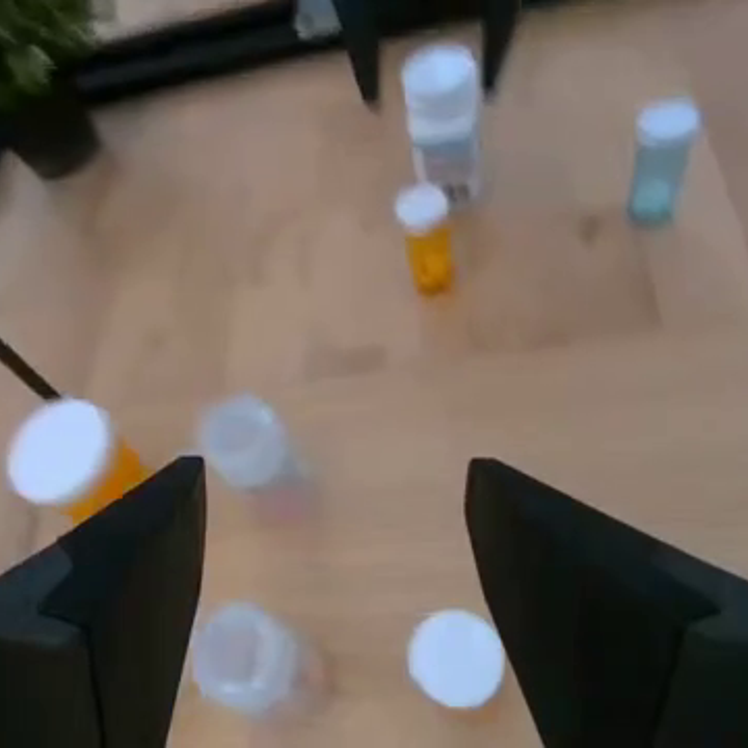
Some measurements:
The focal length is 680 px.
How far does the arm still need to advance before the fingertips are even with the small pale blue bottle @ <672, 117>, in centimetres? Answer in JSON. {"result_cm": 24.5}
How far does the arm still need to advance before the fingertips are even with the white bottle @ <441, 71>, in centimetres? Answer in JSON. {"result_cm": 28.7}
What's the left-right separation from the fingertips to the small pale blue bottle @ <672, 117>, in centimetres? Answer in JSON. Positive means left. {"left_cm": -17.7}
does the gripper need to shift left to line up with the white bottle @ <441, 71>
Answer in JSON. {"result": false}
